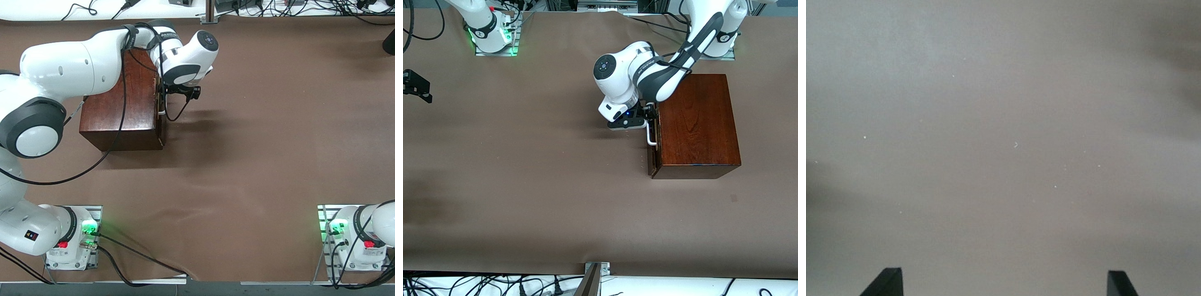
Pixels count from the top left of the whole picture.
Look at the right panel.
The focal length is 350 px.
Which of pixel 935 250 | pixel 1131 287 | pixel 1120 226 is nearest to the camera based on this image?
pixel 1131 287

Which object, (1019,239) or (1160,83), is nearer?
(1160,83)

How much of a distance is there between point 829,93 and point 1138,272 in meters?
0.635

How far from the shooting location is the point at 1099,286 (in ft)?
2.035

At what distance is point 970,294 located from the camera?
0.652 m

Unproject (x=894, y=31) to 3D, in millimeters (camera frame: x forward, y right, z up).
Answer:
(602, -182, 197)

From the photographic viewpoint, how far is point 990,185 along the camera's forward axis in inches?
24.34

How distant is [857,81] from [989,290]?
0.444 meters

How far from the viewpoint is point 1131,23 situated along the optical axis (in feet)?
1.818

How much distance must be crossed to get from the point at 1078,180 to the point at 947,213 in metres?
0.241

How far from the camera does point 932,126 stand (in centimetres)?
61.6

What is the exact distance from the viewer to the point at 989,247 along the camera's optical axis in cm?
63.5

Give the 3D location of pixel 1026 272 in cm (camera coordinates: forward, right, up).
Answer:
(63.3, 4.3, -22.9)

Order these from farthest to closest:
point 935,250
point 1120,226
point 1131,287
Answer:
1. point 935,250
2. point 1120,226
3. point 1131,287

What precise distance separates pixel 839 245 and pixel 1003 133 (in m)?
0.375

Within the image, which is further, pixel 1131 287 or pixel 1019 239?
pixel 1019 239

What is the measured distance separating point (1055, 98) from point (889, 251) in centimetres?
41.2

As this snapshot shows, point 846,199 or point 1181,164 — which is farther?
point 846,199

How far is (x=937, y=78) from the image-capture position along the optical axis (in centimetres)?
60.4

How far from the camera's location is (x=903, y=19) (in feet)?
1.961

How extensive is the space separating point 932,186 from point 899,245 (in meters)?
0.132

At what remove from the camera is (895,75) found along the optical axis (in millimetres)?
612

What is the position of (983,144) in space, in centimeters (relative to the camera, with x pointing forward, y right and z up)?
(61.0, -3.3, 0.6)
